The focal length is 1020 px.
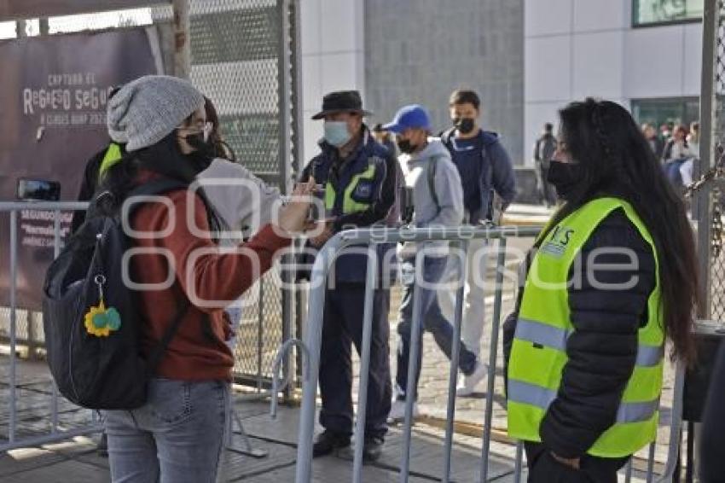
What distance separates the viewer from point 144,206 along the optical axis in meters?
2.90

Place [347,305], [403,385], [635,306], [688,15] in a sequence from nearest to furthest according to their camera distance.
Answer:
[635,306] → [347,305] → [403,385] → [688,15]

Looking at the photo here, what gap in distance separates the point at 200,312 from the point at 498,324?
1.46 metres

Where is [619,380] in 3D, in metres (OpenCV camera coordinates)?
(0.71, 0.38, 2.83)

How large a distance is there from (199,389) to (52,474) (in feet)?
8.88

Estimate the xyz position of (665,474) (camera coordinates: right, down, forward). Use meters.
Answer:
(1.16, 0.89, 3.88)

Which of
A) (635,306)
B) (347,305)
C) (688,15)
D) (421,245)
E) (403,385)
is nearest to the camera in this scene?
(635,306)

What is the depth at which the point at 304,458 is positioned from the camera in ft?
10.0

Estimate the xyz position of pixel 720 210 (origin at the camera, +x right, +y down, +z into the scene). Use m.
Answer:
(1.69, -0.15, 4.82)

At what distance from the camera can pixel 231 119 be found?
273 inches

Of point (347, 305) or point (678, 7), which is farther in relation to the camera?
point (678, 7)

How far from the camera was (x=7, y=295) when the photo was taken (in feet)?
23.7

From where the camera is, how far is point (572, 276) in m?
2.86

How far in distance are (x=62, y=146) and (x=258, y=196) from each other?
2.81 metres

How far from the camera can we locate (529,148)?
87.2 feet

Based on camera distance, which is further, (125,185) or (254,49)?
(254,49)

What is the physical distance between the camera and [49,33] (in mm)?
7281

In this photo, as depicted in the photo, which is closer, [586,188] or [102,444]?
[586,188]

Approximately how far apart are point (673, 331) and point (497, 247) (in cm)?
150

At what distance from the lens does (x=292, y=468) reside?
17.7 ft

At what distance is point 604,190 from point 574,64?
77.0 ft

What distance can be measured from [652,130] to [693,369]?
65.0ft

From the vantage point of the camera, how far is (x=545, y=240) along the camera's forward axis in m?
3.01
